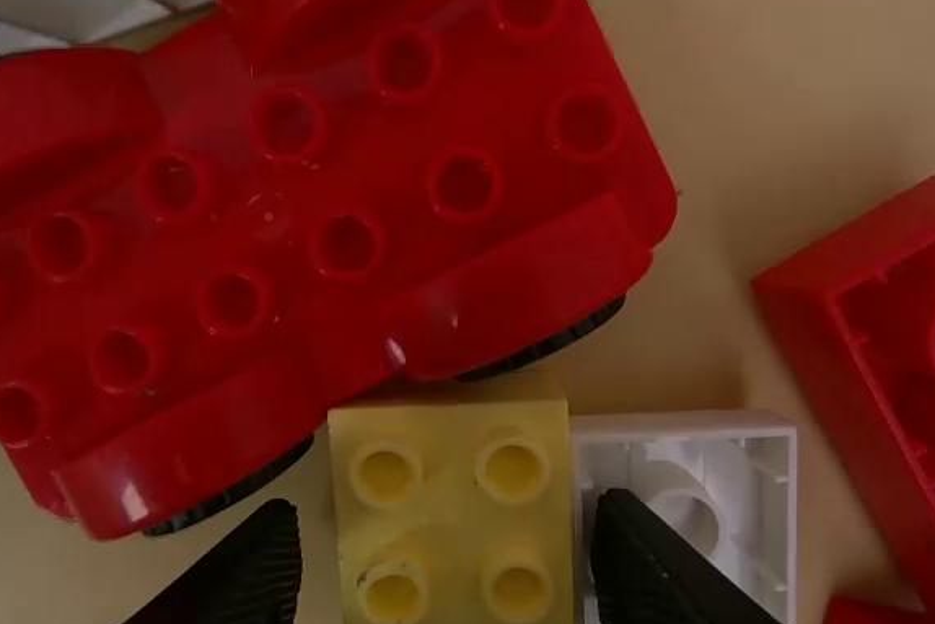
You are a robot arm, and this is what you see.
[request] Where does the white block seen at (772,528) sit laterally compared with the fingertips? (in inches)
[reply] Around 1.9 in right.
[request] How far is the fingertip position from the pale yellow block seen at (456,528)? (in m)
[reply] The pale yellow block seen at (456,528) is 0.014 m away.
